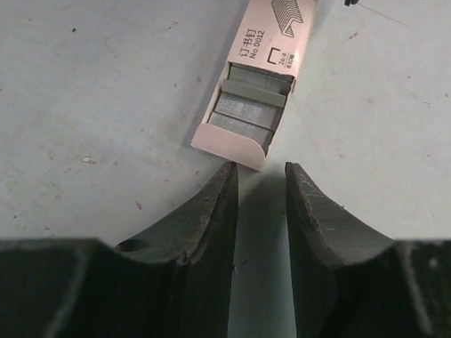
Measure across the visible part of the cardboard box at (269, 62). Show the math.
Actual size ≈ 2.9 cm
Opposite edges: (231, 47), (297, 74)
Size in the image = √((297 - 231)² + (74 - 47)²) = 71 px
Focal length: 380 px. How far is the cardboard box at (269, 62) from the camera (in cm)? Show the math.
Distance = focal length × actual size / size in the image = 380 × 2.9 / 71 = 15.5 cm
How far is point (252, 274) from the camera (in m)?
0.140
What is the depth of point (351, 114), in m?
0.167
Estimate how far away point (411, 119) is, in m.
0.167
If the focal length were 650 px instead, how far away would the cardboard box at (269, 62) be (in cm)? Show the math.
Distance = focal length × actual size / size in the image = 650 × 2.9 / 71 = 26.5 cm
